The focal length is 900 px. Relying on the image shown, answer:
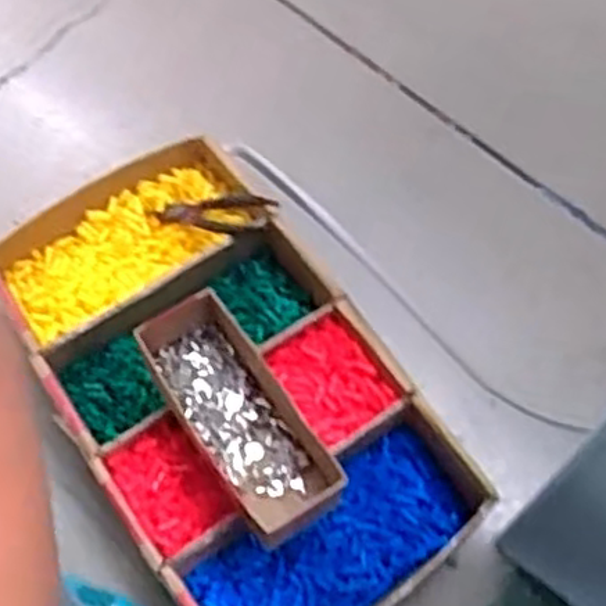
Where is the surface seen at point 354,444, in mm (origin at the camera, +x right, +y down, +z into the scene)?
(53, 146, 925)

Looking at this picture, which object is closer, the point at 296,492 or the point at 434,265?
the point at 296,492

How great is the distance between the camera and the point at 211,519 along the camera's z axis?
83.3cm

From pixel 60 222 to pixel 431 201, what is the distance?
472mm

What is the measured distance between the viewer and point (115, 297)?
0.946 m

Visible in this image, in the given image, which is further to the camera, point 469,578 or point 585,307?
point 585,307

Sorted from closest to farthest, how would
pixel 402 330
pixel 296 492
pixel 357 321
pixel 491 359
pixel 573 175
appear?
1. pixel 296 492
2. pixel 357 321
3. pixel 402 330
4. pixel 491 359
5. pixel 573 175

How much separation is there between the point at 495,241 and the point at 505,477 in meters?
0.324

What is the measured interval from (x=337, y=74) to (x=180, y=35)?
235 millimetres

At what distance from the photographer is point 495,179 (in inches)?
44.59

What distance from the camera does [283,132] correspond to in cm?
120.8

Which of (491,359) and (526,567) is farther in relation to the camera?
(491,359)

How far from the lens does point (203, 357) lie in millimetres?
873

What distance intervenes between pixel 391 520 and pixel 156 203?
428 mm

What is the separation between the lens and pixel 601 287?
1.094 m

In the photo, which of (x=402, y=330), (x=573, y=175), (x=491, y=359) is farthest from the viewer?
(x=573, y=175)

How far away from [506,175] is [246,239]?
37.8 centimetres

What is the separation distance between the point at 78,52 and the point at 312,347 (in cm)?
59.5

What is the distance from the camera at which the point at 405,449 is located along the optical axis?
36.01 inches

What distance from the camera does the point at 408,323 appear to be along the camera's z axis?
1.039 meters

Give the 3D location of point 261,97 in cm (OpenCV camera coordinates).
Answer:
(-5.7, -28.1, 122.0)

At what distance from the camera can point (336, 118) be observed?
1.192 m

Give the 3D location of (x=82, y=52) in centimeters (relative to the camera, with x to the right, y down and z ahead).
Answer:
(-30.3, -34.5, 122.8)
